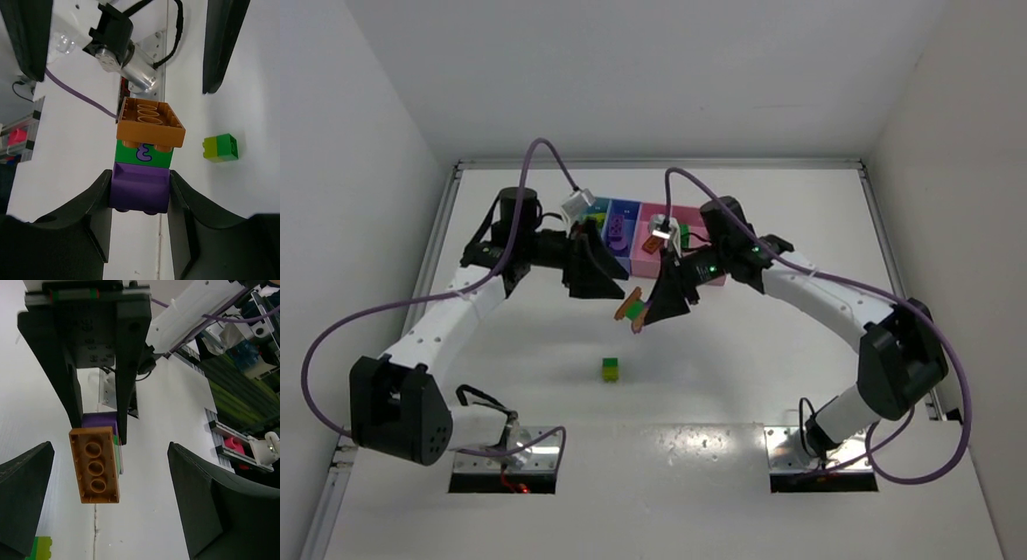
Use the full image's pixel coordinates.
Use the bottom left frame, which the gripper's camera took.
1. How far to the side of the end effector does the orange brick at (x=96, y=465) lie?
12 millimeters to the left, approximately.
